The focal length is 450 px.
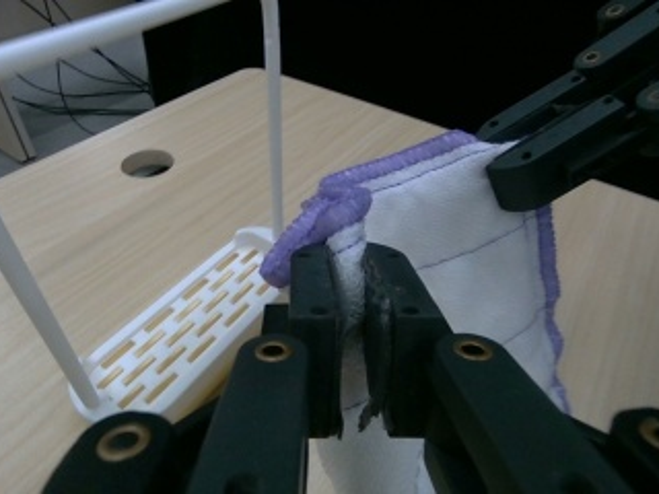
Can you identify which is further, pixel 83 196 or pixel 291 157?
pixel 291 157

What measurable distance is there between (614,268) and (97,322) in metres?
0.382

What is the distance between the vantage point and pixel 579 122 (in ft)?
0.440

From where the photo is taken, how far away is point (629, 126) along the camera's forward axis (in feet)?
0.435

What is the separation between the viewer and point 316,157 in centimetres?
44.6

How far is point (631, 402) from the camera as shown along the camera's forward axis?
0.274 metres

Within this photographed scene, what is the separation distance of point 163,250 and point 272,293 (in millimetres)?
107

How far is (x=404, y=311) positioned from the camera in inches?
2.96

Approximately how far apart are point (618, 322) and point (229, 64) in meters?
1.342

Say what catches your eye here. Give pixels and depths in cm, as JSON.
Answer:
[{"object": "cloth", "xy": [449, 237], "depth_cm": 13.1}]

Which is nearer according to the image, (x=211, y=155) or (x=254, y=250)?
(x=254, y=250)

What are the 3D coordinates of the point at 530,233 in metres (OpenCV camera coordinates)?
(0.066, -0.004, 0.150)

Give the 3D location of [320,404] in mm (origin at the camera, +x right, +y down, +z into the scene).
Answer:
(-2, 27, 75)

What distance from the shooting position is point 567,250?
370 mm

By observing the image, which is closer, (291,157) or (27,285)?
(27,285)

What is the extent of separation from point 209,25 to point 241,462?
141.6 cm

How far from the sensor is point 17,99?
171.7 centimetres

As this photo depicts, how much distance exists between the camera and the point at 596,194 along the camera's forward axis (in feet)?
1.411
